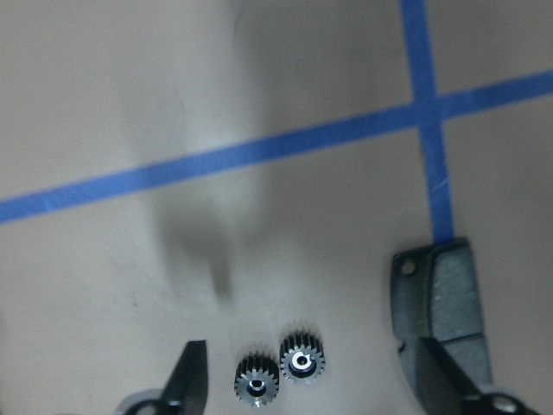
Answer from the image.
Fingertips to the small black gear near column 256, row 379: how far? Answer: About 0.047 m
